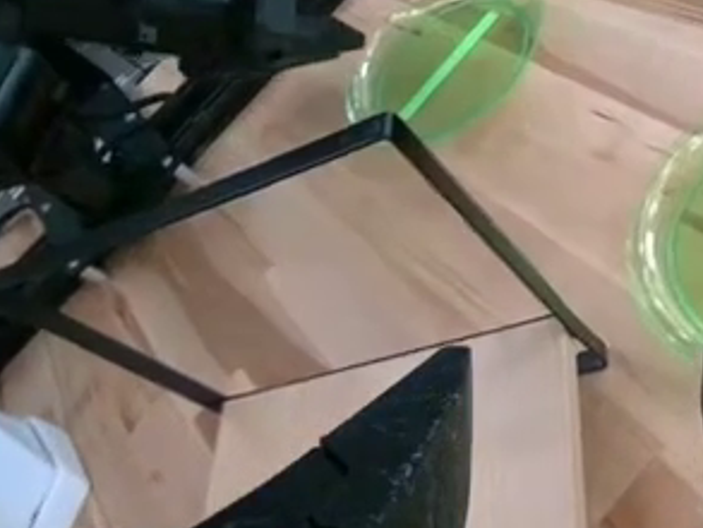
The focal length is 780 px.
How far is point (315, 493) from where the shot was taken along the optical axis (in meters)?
0.067

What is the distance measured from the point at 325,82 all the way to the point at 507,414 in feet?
1.232

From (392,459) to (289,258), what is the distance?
47.3cm

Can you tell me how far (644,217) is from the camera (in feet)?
1.243

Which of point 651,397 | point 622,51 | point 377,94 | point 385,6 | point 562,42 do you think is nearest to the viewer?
point 651,397

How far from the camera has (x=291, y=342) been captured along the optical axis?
1.636 ft

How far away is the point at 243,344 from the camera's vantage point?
525 mm

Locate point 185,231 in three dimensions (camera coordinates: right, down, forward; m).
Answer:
(-0.122, -0.025, 0.633)

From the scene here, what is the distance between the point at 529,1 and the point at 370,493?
0.513 metres

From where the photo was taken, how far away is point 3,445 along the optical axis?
0.519 m

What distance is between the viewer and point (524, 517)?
294 mm

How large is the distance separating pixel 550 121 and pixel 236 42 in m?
0.193

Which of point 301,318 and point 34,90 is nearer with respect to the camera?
point 301,318

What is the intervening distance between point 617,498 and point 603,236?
136 mm

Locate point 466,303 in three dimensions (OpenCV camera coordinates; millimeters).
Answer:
(64, 22, 426)

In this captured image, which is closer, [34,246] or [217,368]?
[217,368]

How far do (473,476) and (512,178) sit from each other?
0.195 meters

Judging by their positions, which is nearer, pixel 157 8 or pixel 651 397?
pixel 651 397

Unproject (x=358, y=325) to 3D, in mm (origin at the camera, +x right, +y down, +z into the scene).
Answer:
(6, 36, 470)

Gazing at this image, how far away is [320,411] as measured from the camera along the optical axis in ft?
1.271

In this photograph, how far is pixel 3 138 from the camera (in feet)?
1.901

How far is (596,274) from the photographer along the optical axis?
14.98 inches

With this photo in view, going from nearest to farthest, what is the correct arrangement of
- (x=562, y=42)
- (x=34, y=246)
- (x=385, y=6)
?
1. (x=562, y=42)
2. (x=385, y=6)
3. (x=34, y=246)
